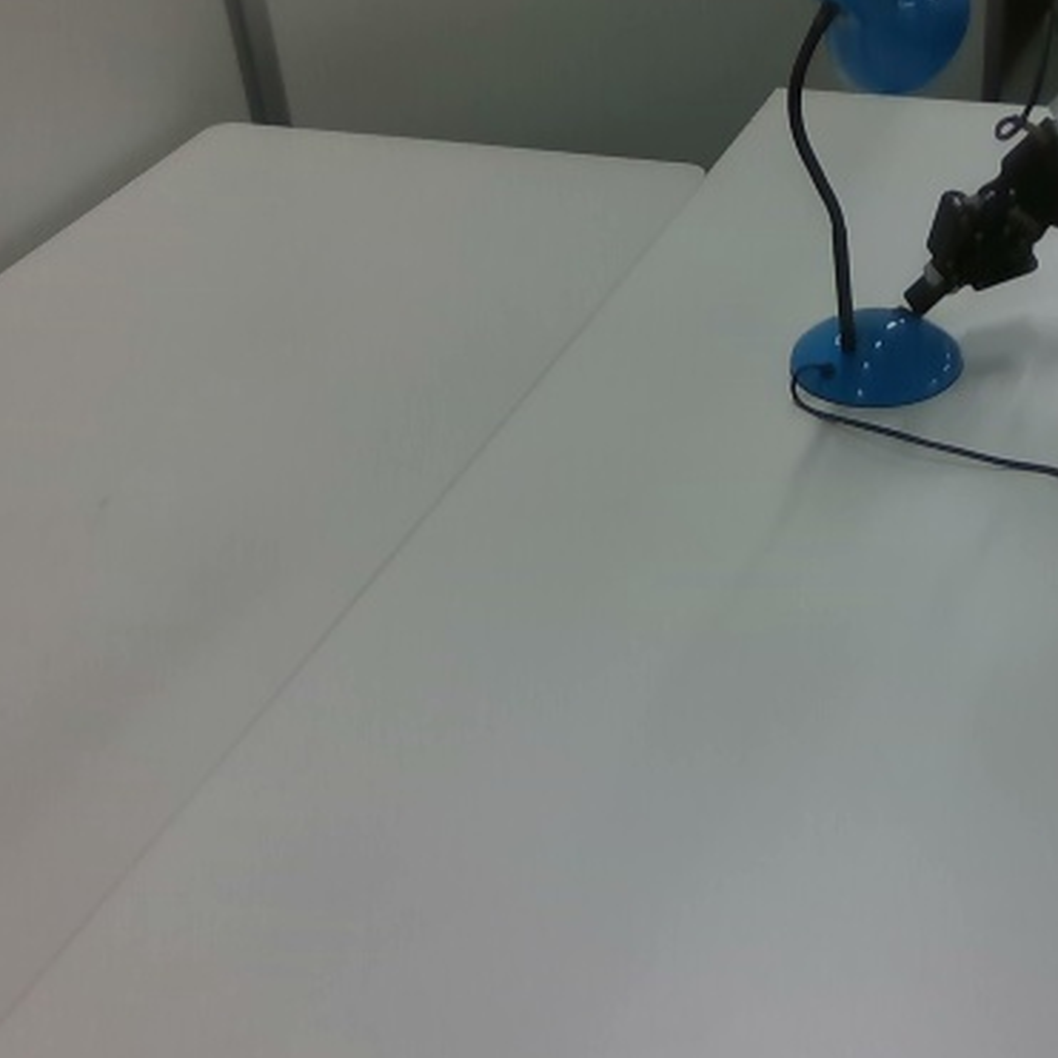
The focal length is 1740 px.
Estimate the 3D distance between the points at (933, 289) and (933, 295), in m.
0.005
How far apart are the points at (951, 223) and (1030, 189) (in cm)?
6.6
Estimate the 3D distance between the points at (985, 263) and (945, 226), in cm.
5.6
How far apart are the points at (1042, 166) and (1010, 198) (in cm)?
3.5
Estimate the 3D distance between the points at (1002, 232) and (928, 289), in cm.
7.8
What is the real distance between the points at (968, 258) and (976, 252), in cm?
0.8
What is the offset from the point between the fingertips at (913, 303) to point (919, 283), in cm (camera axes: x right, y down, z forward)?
0.2, -1.4, -1.7
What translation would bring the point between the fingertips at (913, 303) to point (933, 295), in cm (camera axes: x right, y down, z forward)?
1.4, -0.4, -1.7
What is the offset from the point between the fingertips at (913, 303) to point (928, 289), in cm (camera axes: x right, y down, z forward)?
0.9, -0.9, -1.9
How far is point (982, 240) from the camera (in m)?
1.384
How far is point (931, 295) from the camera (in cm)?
141.9
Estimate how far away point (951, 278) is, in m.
1.409
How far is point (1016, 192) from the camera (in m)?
1.359
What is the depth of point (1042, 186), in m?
1.345
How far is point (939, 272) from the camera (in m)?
1.408
